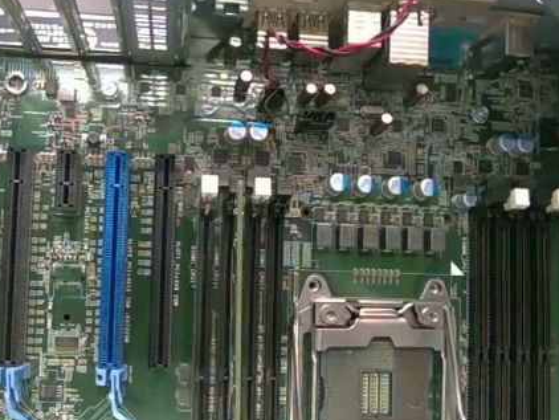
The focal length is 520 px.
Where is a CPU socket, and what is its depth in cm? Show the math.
Position in the image: (375, 395)
Edge pixels: (289, 388), (461, 395)
Size in pixels = sqrt((461 - 289)^2 + (395 - 388)^2) = 172 px
Actual size: about 8.0 cm
Depth = focal length * actual size / size in pixels = 520 * 8.0 / 172 = 24.2 cm
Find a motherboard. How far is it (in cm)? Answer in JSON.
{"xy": [151, 278], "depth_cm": 22.5}
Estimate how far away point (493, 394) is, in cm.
23.5
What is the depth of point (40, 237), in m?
0.223
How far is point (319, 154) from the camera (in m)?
0.236
